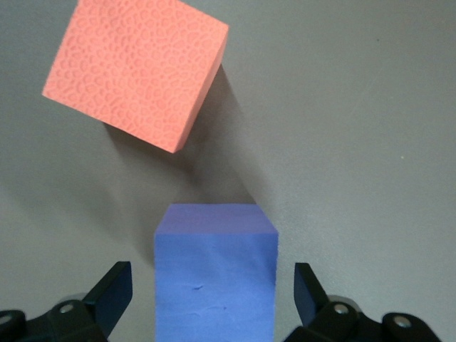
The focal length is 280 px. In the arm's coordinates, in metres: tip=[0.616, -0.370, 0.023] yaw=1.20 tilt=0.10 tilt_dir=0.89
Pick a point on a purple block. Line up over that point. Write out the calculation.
Purple block: pixel (214, 274)
Where the gripper would land: (212, 278)
Gap right in the image ≈ 0.001 m
Gap up in the image ≈ 0.017 m
Image right, in the arm's axes = (cos(yaw), sin(yaw)) = (cos(1.20), sin(1.20)) = (0.362, 0.932)
Image up, in the arm's axes = (-sin(yaw), cos(yaw)) = (-0.932, 0.362)
Move = gap right · image right + gap up · image up = 0.001 · (0.362, 0.932) + 0.017 · (-0.932, 0.362) = (-0.015, 0.007) m
Goal = tip + move = (0.616, -0.370) + (-0.015, 0.007) = (0.601, -0.363) m
Length of the move = √((-0.015)² + 0.007²) = 0.017 m
Lined up to begin with (within 0.02 m)? 0.017 < 0.02, so yes
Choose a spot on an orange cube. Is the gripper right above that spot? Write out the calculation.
Orange cube: pixel (135, 70)
Where the gripper would land: (212, 278)
Gap right in the image ≈ -0.030 m
Gap up in the image ≈ 0.112 m
Image right, in the arm's axes = (cos(yaw), sin(yaw)) = (cos(1.20), sin(1.20)) = (0.362, 0.932)
Image up, in the arm's axes = (-sin(yaw), cos(yaw)) = (-0.932, 0.362)
Move = gap right · image right + gap up · image up = -0.030 · (0.362, 0.932) + 0.112 · (-0.932, 0.362) = (-0.115, 0.013) m
Goal = tip + move = (0.616, -0.370) + (-0.115, 0.013) = (0.501, -0.357) m
Length of the move = √((-0.115)² + 0.013²) = 0.116 m
Lined up (within 0.02 m)? 0.116 ≥ 0.02, so no
